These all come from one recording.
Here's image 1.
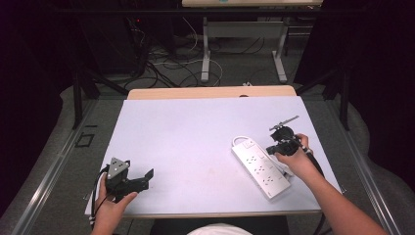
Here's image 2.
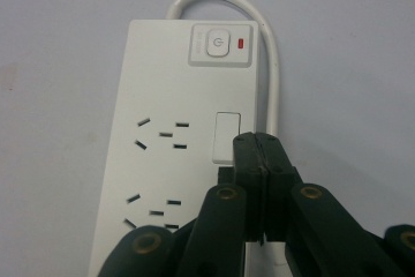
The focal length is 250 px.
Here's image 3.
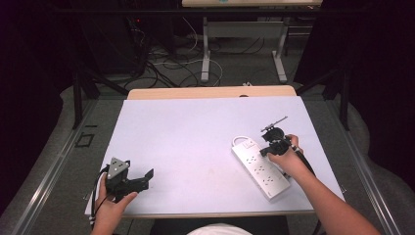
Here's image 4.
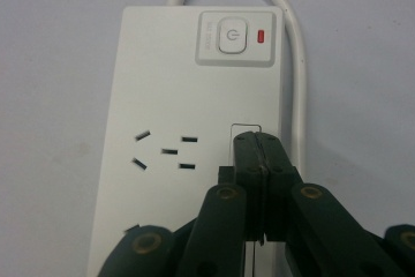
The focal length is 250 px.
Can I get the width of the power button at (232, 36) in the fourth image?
approximately 1.4 centimetres
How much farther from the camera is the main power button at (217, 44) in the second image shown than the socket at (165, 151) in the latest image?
3.2 centimetres
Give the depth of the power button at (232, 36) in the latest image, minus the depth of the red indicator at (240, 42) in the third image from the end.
-2.9 centimetres
